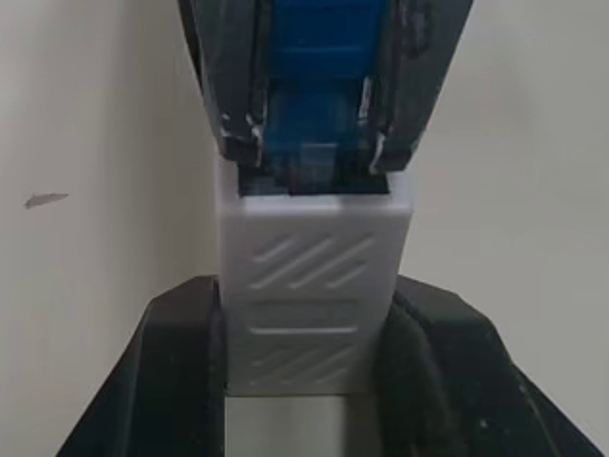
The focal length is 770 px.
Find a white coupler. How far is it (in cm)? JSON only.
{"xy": [308, 273], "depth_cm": 8.0}
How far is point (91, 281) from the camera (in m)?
0.128
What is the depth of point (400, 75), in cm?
6.8
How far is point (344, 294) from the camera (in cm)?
8.2
